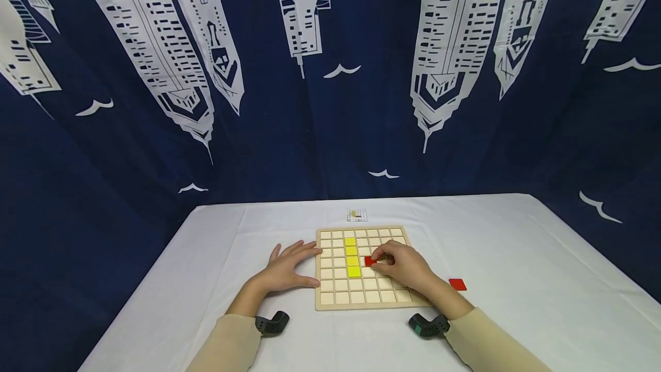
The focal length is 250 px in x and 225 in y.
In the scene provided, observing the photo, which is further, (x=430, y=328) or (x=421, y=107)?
(x=421, y=107)

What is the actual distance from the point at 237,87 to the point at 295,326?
0.523m

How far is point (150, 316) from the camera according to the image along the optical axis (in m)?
0.470

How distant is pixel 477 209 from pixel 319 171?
440 mm

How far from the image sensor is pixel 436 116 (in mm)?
552

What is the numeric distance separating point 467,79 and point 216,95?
0.520 m

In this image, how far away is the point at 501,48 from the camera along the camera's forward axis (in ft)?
1.474

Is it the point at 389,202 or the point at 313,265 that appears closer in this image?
the point at 313,265

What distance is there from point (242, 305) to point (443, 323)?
33.2 centimetres

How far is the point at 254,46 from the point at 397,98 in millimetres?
317

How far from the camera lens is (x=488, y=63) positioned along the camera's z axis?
1.529 feet

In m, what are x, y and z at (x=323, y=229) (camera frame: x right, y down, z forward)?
(-0.002, 0.124, 0.641)

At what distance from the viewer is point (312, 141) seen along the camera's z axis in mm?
610

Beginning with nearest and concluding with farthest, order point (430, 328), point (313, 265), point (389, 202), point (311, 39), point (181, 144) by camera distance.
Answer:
point (430, 328)
point (311, 39)
point (313, 265)
point (181, 144)
point (389, 202)

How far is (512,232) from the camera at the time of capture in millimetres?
589

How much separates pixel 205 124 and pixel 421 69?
1.643 ft

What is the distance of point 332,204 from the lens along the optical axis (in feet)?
2.393

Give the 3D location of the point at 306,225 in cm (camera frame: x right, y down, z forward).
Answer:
(-4.6, 11.5, 66.2)

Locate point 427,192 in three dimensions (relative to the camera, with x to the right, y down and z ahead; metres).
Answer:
(0.300, 0.018, 0.715)

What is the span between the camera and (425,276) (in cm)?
43.3

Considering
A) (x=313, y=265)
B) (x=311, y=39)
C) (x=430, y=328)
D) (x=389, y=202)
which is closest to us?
(x=430, y=328)

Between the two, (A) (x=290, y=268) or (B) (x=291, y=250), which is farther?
(B) (x=291, y=250)

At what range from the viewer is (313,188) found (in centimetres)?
71.5
